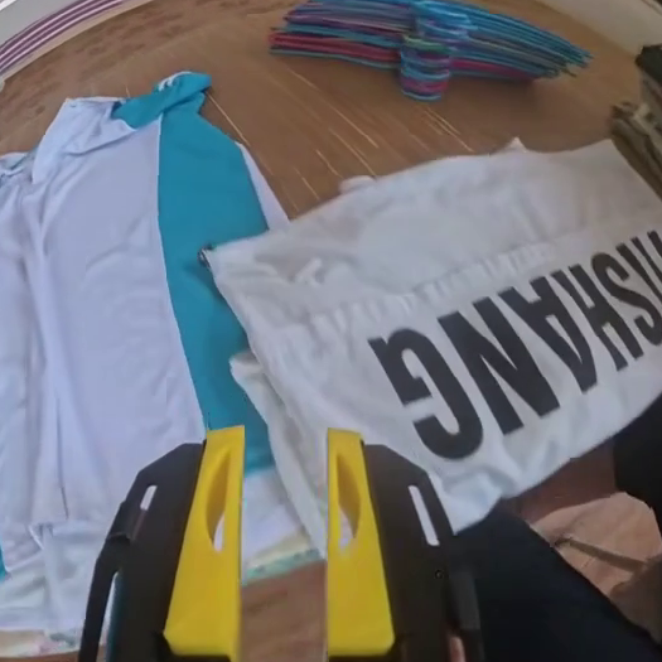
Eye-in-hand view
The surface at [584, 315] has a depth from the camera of 26.5 centimetres.
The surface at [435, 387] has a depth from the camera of 23.8 centimetres.
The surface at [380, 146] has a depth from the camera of 39.2 centimetres.
